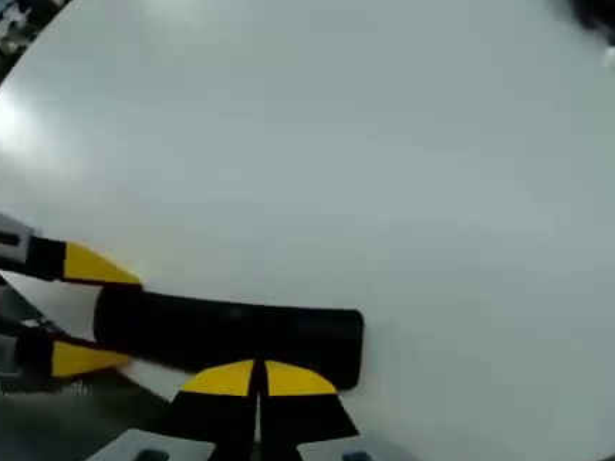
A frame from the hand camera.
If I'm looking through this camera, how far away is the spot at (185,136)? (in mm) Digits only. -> 194
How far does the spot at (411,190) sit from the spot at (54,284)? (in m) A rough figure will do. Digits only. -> 0.26
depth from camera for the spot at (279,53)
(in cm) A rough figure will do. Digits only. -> 21
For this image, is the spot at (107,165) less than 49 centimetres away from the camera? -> Yep.
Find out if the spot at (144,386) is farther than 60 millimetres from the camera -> Yep.
